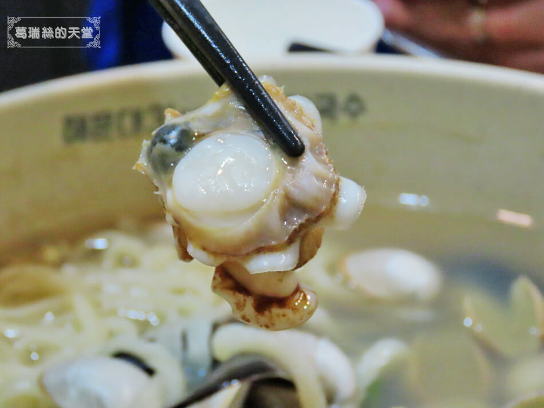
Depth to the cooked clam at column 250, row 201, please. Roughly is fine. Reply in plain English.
From where the picture was taken, the cooked clam at column 250, row 201 is about 15 cm away.
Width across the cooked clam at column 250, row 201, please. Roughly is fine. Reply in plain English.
The real-world width of the cooked clam at column 250, row 201 is close to 5 cm.
